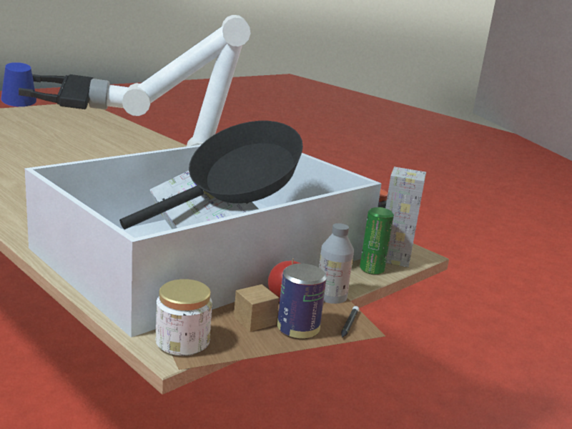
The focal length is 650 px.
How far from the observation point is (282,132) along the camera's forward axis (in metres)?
1.390

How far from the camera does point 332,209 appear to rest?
4.297 feet

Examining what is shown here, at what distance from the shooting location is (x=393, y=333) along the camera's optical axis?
233.3 centimetres

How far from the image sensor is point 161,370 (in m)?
0.986

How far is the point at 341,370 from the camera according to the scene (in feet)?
6.861

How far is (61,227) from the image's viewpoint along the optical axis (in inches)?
46.67

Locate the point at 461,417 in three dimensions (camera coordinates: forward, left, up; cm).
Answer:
(192.5, -51.7, -59.7)

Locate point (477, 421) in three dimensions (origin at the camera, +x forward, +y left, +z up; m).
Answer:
(1.914, -0.562, -0.606)

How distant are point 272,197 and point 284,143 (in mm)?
283

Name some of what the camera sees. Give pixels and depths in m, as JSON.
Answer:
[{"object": "marker", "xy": [349, 321], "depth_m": 1.153}, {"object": "box", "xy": [403, 212], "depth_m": 1.378}, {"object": "can", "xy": [301, 300], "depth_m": 1.073}]

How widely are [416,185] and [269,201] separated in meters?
0.438

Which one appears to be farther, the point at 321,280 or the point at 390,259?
the point at 390,259

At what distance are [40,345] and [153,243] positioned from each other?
1.228 m

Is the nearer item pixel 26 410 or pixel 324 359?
pixel 26 410

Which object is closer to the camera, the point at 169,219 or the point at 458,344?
the point at 169,219

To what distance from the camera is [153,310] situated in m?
1.075

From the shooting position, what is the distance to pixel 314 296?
42.32 inches

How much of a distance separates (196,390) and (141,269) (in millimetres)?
992
